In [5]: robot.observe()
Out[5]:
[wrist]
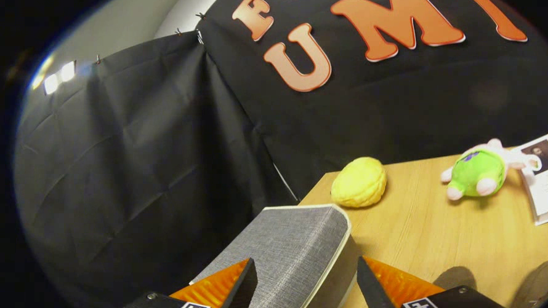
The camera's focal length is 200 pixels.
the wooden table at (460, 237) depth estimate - 224 mm
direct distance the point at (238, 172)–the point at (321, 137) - 456 mm
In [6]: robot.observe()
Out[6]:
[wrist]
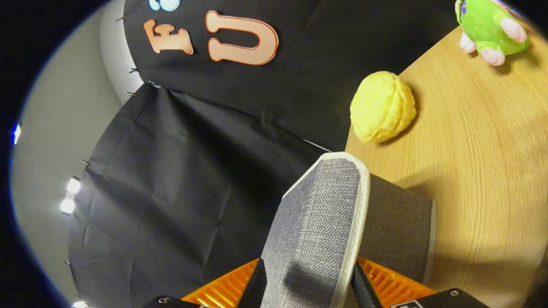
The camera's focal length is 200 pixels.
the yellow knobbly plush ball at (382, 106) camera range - 313 mm
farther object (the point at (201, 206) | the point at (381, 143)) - the point at (201, 206)
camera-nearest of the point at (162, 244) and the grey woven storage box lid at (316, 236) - the grey woven storage box lid at (316, 236)
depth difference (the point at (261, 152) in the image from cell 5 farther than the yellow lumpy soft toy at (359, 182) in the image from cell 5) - 591 mm
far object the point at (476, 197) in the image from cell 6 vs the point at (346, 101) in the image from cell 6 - the point at (346, 101) in the image from cell 6
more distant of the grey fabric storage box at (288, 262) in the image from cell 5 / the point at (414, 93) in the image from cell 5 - the point at (414, 93) in the image from cell 5
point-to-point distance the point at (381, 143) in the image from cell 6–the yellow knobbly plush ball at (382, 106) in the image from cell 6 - 144 mm
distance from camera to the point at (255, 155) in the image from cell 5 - 1052 mm
